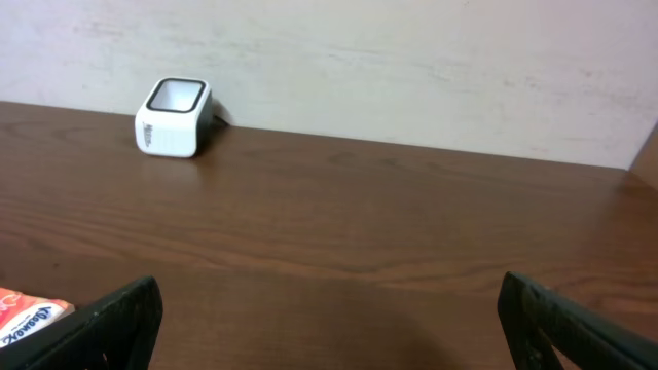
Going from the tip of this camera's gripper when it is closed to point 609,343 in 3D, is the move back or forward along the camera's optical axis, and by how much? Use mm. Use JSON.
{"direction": "back", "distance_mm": 35}

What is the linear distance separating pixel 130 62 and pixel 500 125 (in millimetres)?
641

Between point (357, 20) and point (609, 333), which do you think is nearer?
point (609, 333)

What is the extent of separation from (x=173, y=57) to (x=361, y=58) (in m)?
0.31

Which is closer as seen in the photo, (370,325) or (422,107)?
(370,325)

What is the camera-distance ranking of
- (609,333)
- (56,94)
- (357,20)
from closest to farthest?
(609,333)
(357,20)
(56,94)

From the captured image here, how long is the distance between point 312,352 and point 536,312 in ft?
0.67

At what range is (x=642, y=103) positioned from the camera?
0.54 metres

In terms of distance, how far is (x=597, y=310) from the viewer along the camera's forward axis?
0.30 metres

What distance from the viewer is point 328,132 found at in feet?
1.96

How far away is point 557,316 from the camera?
0.235 ft

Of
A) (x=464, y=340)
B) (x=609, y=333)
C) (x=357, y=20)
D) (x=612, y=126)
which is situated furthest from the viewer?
(x=612, y=126)

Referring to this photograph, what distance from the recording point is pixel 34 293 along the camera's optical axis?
27.2cm

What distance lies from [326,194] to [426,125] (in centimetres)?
25.4

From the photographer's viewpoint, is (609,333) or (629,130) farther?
(629,130)

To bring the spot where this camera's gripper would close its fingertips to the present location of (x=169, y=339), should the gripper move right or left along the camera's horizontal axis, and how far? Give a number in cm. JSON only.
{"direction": "left", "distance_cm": 11.7}

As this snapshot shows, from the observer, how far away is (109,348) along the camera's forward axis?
0.236 feet

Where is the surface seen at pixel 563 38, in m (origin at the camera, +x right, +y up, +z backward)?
(0.360, 0.220, -0.500)

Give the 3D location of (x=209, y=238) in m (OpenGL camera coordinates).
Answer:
(-0.121, -0.057, -0.345)

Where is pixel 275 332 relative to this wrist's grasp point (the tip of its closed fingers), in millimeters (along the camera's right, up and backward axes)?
(-40, -82, -165)

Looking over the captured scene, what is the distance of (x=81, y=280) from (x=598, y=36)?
722 mm

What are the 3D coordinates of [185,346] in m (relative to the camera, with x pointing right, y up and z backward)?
(-0.104, -0.121, -0.244)

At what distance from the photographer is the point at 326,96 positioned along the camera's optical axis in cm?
56.6

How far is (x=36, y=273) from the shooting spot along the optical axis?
0.947ft

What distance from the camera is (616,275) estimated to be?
0.34 metres

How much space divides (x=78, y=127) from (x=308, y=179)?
39.9 cm

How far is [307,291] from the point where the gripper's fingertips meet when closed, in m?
0.21
